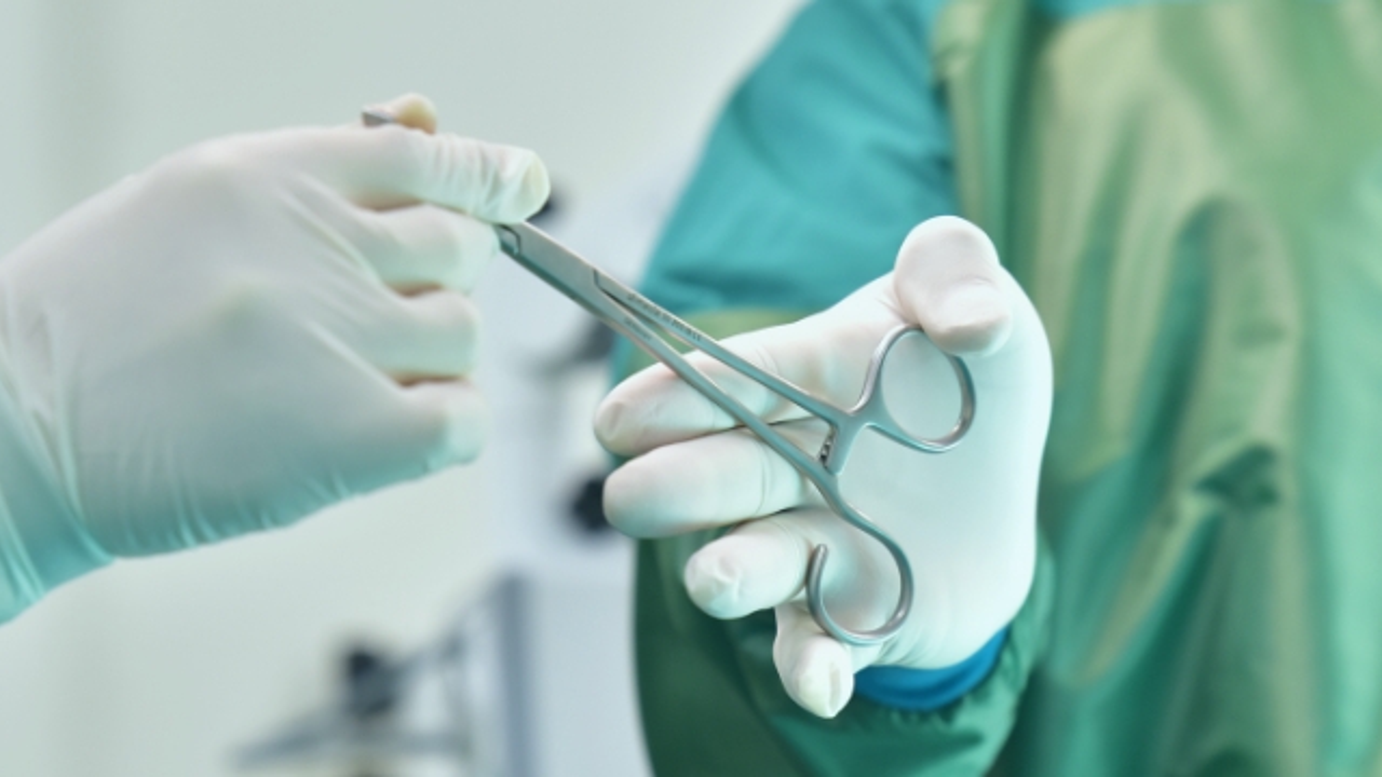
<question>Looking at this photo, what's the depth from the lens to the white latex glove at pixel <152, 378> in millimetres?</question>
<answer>446 millimeters</answer>
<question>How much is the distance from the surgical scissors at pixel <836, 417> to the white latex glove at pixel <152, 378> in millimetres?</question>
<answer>165 millimeters</answer>
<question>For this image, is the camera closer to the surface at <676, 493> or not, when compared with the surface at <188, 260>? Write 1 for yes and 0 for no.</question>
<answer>1</answer>
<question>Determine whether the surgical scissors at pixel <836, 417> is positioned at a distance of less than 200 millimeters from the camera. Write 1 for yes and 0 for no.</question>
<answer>0</answer>
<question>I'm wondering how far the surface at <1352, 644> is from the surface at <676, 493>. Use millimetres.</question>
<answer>202 millimeters</answer>
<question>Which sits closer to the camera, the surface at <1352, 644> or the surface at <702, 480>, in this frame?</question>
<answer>The surface at <702, 480></answer>
